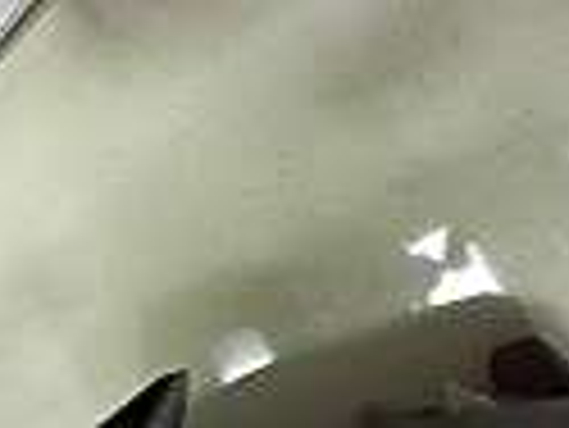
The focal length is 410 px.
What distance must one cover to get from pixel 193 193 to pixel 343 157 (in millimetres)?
256

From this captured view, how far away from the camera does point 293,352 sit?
657 mm

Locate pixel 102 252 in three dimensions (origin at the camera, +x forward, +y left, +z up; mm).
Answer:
(758, 344, -73)

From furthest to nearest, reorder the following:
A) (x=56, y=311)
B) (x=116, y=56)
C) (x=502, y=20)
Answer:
(x=56, y=311)
(x=116, y=56)
(x=502, y=20)

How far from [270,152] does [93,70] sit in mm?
367

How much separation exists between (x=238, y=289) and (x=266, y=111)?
0.949ft

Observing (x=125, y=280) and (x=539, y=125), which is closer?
(x=539, y=125)

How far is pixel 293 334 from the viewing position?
0.65 meters

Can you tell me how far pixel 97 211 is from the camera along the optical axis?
750 mm

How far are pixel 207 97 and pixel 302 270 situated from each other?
316 millimetres

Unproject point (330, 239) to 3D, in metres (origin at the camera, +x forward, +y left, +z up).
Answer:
(0.622, -0.067, -0.038)

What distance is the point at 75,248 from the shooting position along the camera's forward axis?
777 mm

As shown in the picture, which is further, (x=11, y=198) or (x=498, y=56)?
(x=11, y=198)

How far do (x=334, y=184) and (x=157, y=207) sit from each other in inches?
12.35

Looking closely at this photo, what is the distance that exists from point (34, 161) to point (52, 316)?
0.32 metres

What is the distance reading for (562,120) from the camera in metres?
0.52

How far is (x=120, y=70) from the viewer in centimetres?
69.9

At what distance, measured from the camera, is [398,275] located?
0.60 m

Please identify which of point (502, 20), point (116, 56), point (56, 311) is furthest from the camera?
point (56, 311)

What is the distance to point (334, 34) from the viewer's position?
588 millimetres

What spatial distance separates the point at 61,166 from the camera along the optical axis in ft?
2.50

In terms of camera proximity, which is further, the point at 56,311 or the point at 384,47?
the point at 56,311

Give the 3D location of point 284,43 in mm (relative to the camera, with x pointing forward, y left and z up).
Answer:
(611, 1, 254)
